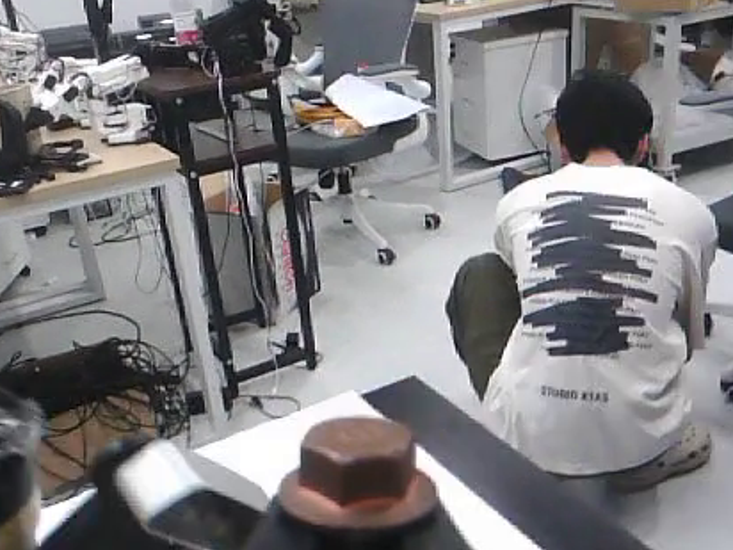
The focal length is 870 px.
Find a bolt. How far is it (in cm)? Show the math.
Pixel: (360, 461)
Opposite edges: (301, 462), (415, 462)
Apparent span = 415 − 301 = 114 px
Physical span ≈ 1.4 cm
Distance from the camera = focal length × physical span / apparent span = 870 × 1.4 / 114 = 10.7 cm
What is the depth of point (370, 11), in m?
3.13
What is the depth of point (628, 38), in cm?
357.6
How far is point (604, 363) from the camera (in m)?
1.46
